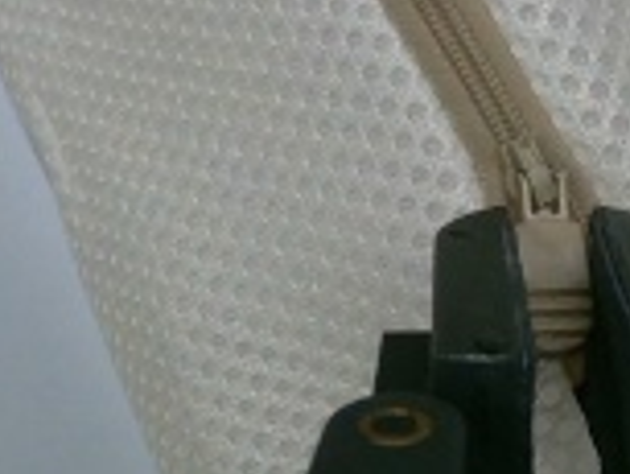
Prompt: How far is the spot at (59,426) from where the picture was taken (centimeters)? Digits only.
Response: 18.7

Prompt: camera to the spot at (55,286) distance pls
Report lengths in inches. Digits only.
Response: 7.6

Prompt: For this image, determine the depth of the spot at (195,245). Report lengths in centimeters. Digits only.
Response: 11.9

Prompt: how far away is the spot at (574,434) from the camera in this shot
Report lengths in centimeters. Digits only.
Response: 9.3

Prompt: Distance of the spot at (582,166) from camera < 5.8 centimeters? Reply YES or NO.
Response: NO

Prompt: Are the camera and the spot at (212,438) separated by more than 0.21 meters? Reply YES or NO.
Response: NO

